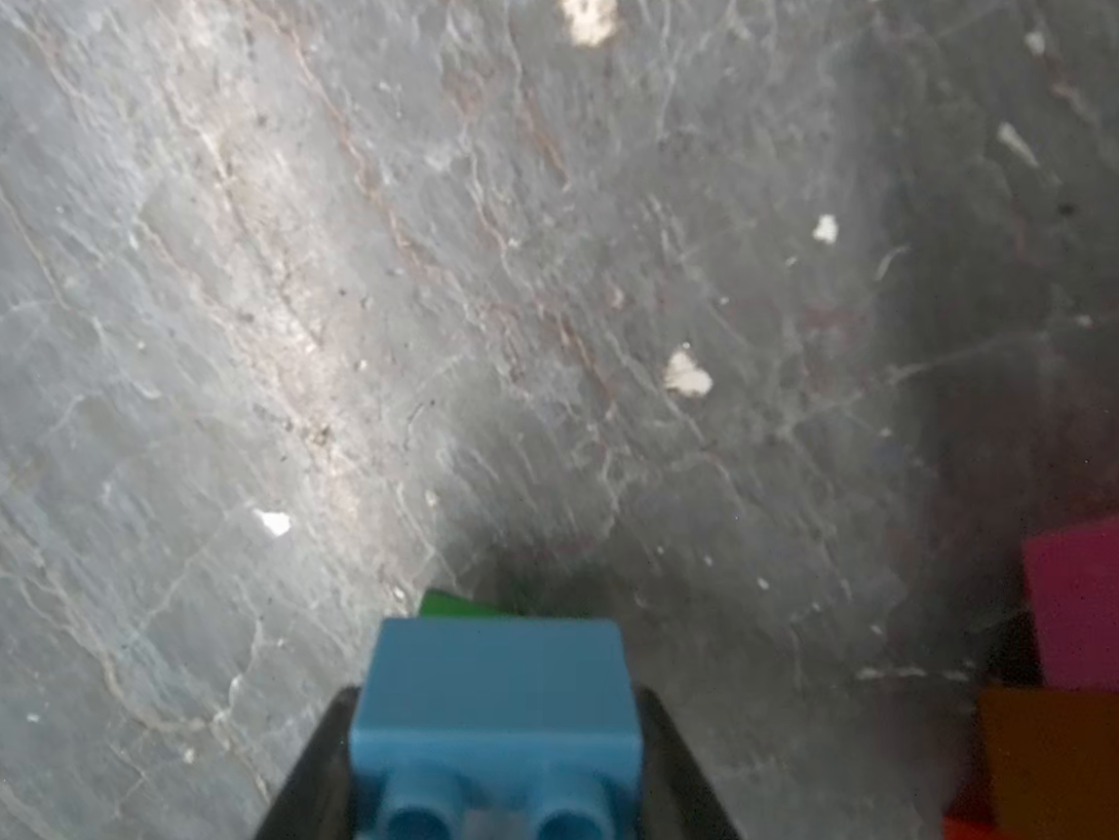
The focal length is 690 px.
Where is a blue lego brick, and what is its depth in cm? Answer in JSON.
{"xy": [498, 749], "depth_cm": 7.4}
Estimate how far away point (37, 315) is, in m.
0.113
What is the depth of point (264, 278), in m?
0.108
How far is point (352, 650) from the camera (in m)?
0.122
